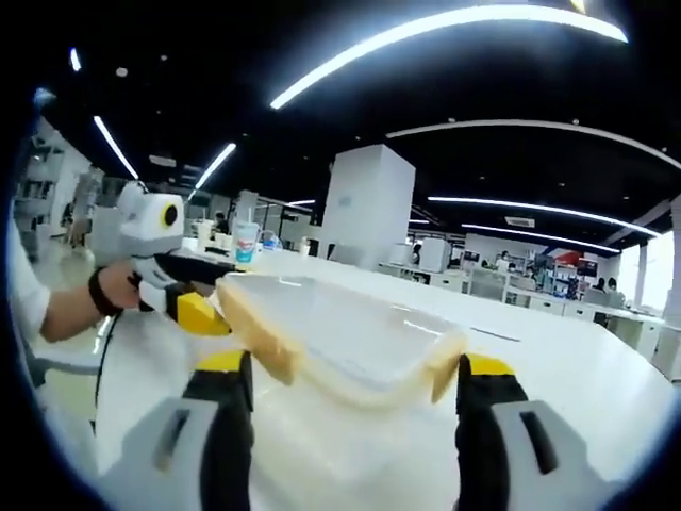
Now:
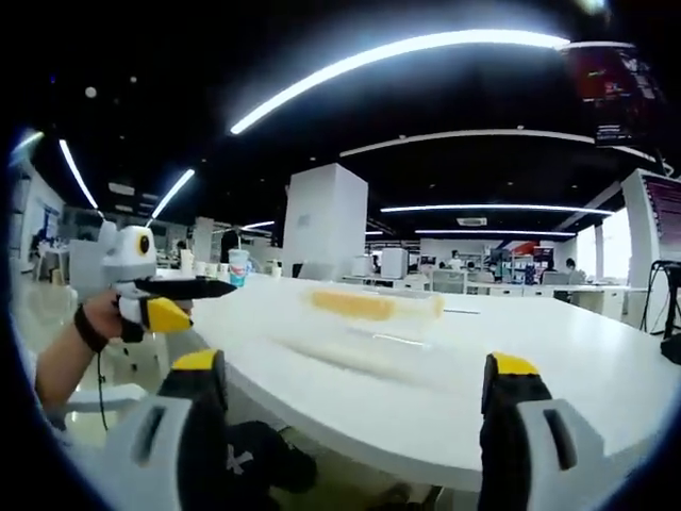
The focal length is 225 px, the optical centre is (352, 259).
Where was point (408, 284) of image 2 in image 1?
[446, 280]
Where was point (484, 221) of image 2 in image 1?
[532, 223]
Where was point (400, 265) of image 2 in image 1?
[441, 258]
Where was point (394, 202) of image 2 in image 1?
[441, 191]
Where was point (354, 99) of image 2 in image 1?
[400, 77]
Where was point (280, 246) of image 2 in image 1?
[319, 225]
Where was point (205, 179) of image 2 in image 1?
[248, 153]
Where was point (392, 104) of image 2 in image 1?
[440, 85]
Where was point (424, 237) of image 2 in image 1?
[469, 232]
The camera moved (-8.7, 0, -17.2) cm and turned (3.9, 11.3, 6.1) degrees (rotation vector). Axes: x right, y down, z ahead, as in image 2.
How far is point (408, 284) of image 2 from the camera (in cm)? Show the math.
Match in image 1: (446, 280)
Lens distortion: too large to triangulate
Estimated depth ≈ 276.1 cm
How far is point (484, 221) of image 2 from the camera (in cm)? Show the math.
Match in image 1: (532, 223)
Lens distortion: too large to triangulate
Estimated depth ≈ 508.7 cm
